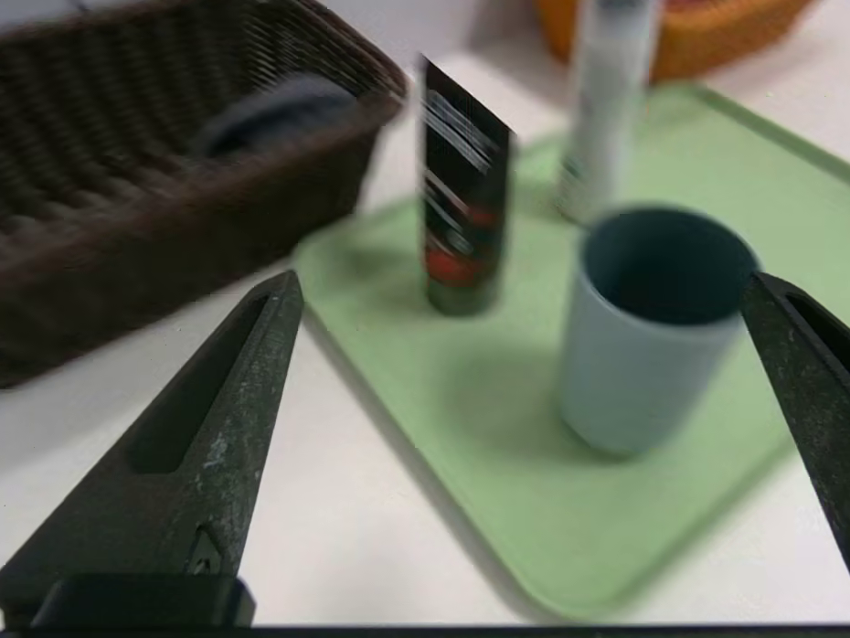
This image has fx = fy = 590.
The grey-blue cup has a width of 6 cm.
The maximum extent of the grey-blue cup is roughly 12 cm.
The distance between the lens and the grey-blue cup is 26 cm.
